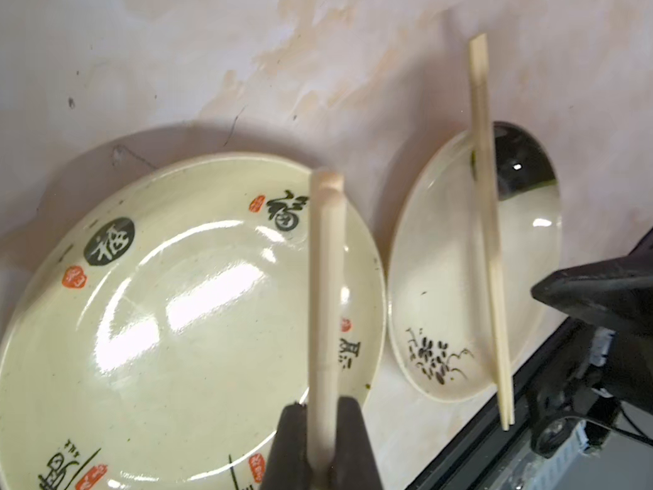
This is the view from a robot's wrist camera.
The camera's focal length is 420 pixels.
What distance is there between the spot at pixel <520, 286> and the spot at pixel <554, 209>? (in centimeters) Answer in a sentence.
The 3D distance between the spot at pixel <520, 286> and the spot at pixel <554, 209> comes to 5 cm.
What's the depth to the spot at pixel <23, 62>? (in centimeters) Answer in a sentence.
Along the camera's viewing axis, the spot at pixel <23, 62> is 12 cm out.
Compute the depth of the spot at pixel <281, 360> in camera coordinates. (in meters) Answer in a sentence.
In this image, the depth of the spot at pixel <281, 360> is roughly 0.20 m.
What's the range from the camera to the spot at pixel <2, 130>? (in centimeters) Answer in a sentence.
In this image, the depth of the spot at pixel <2, 130> is roughly 12 cm.
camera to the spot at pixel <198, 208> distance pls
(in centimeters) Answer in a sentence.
The estimated depth of the spot at pixel <198, 208> from the camera is 15 cm.
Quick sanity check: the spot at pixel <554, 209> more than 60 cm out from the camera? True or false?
False
